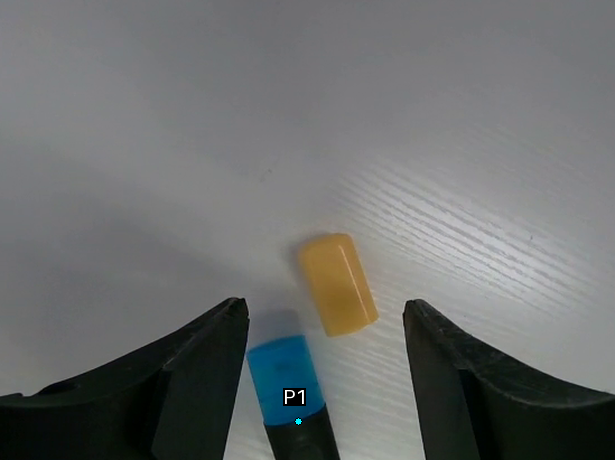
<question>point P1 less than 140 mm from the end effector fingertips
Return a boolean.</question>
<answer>True</answer>
